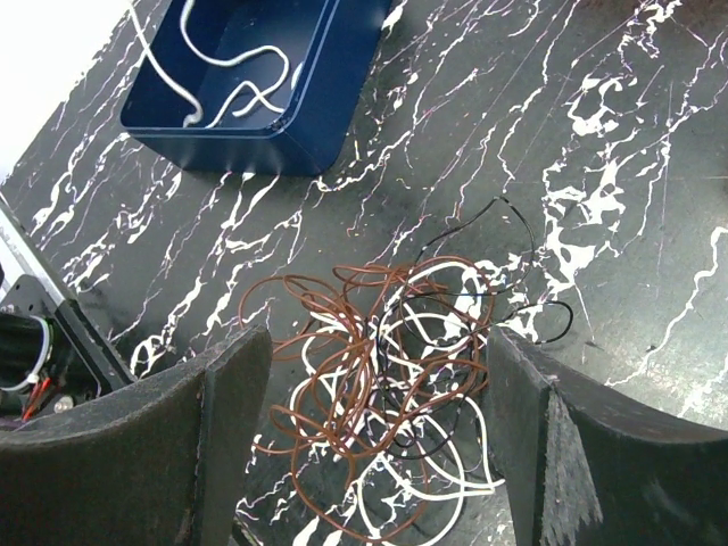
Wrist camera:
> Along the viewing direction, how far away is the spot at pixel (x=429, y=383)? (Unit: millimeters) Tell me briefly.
I'd estimate 277 millimeters.
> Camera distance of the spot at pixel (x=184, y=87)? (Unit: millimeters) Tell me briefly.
464 millimeters, roughly.
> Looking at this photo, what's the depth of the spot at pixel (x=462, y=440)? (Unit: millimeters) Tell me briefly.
Somewhere near 258 millimeters.
